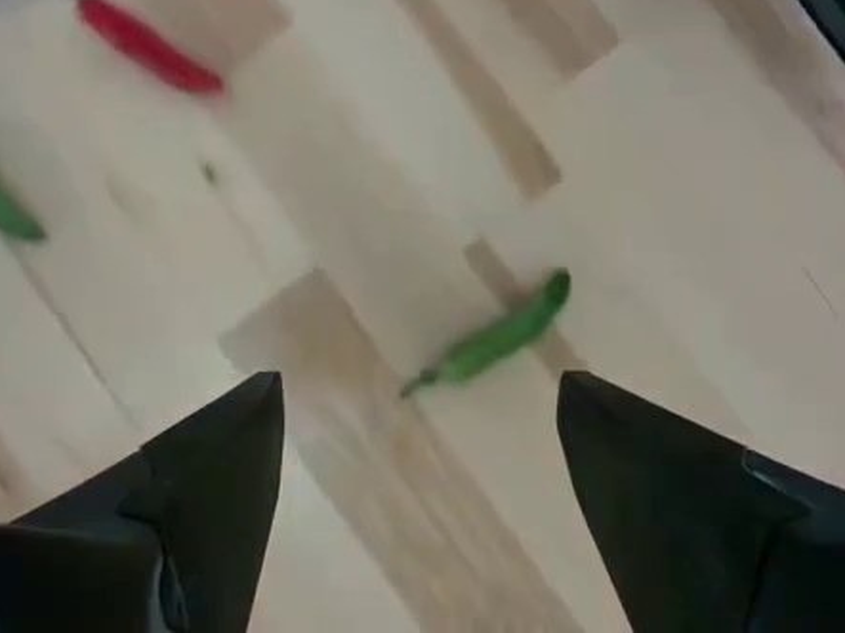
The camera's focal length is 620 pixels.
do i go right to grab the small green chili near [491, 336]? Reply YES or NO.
YES
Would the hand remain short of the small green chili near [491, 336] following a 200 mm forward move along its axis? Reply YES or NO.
NO
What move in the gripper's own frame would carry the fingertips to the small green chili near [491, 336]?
32 mm to the right; 29 mm down; 96 mm forward
